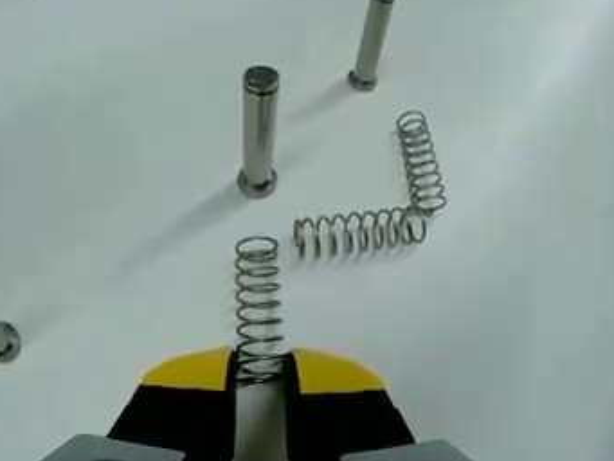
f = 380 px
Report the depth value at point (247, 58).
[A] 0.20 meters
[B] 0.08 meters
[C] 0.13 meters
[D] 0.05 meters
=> A
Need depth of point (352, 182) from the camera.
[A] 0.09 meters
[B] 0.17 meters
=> B
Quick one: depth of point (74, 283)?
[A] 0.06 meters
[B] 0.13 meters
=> B
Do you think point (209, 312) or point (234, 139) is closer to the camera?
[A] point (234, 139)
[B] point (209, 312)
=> B
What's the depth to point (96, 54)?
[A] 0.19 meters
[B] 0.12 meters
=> A
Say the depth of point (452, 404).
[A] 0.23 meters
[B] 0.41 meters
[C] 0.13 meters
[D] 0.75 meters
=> C
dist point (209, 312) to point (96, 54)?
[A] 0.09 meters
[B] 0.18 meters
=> B
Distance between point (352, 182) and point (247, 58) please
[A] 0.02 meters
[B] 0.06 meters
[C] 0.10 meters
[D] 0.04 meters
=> C
